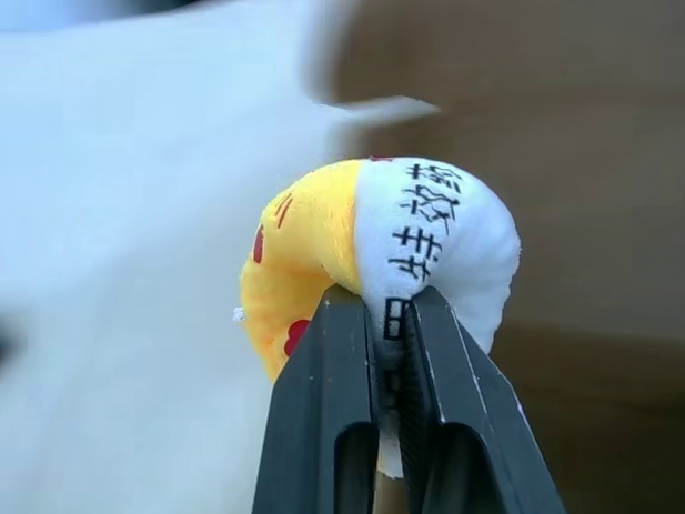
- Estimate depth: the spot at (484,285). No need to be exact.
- 0.09 m
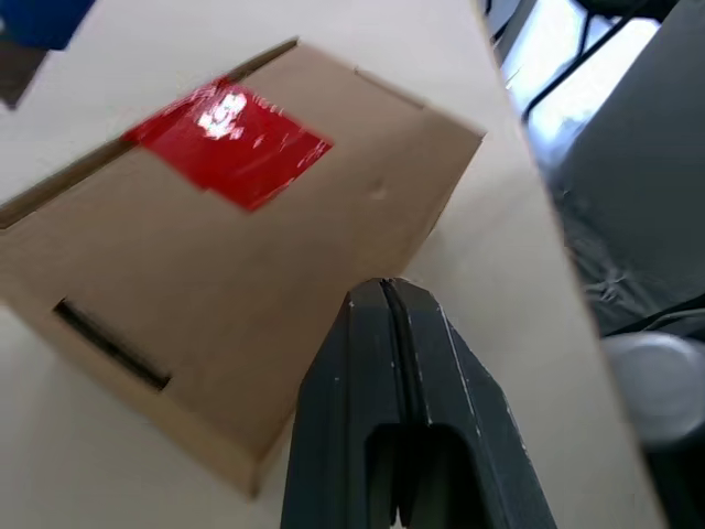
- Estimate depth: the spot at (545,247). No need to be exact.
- 0.20 m
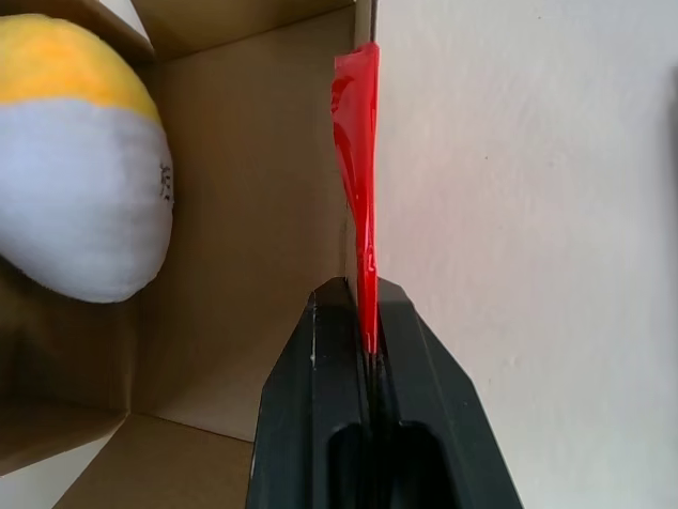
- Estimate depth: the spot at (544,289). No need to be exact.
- 0.14 m
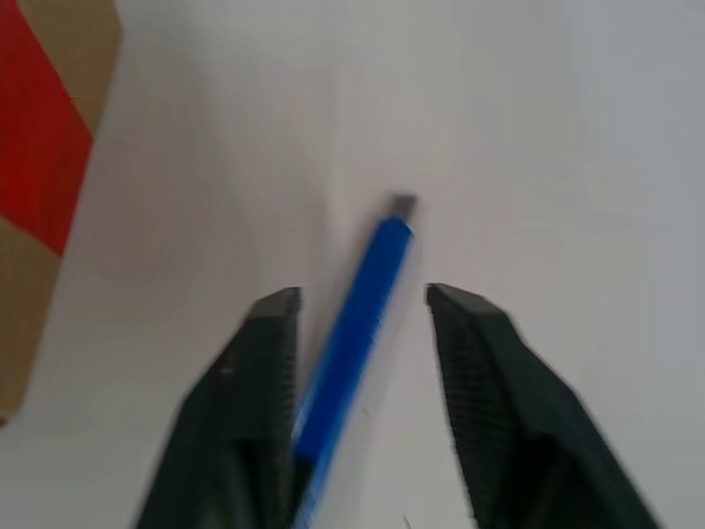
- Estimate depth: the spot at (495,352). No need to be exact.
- 0.07 m
